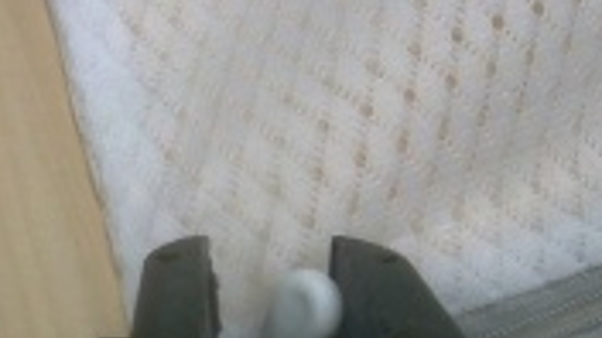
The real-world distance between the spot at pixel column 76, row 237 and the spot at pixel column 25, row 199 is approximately 12 mm.
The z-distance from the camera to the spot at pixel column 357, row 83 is 131 mm.
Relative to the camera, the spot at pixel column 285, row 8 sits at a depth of 137 mm.
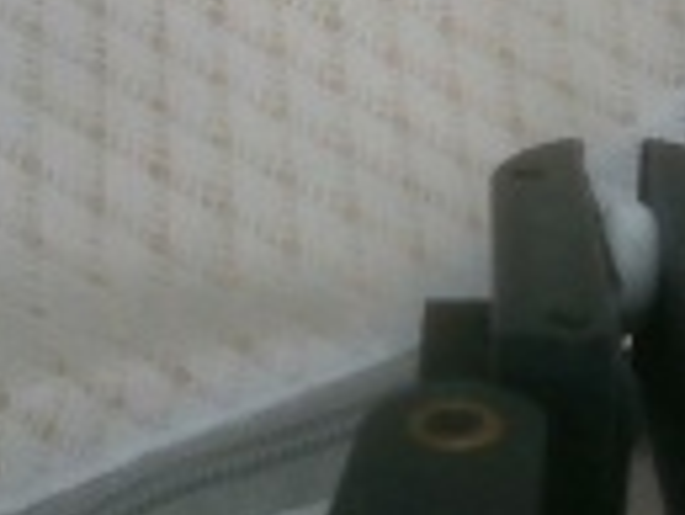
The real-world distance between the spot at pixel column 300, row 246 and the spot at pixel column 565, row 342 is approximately 59 mm.
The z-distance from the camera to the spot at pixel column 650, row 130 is 119 mm.
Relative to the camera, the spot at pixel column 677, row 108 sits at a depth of 122 mm.
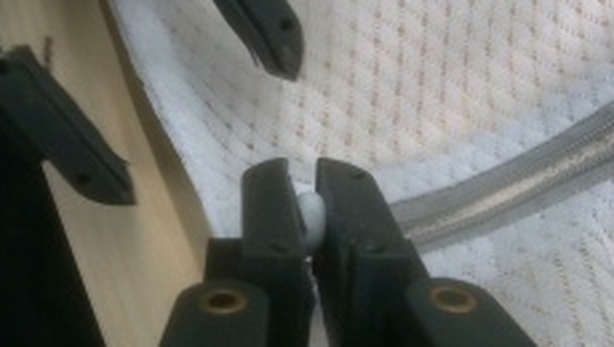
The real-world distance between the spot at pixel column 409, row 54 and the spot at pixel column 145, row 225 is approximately 81 mm.
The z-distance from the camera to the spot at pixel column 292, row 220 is 85 mm.
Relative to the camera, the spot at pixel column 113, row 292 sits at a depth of 141 mm.
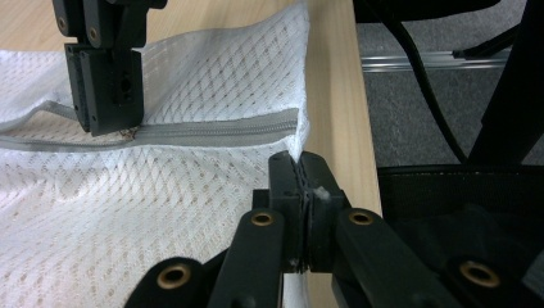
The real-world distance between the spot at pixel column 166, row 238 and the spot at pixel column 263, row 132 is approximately 70 mm.
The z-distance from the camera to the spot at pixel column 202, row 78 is 171 mm.
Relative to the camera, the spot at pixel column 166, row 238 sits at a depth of 127 mm.
